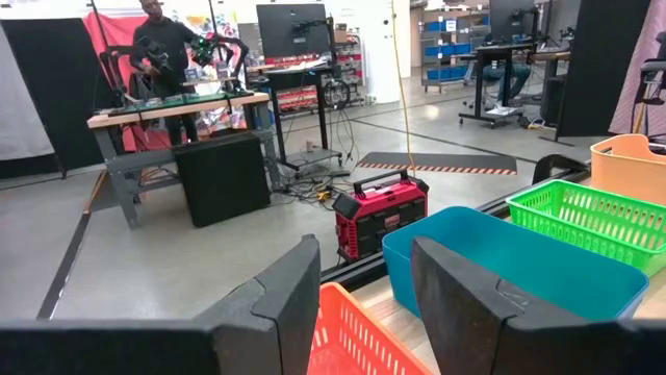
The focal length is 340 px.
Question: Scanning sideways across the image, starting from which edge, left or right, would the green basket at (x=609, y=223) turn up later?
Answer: left

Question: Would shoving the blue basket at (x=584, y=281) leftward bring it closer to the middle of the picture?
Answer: yes

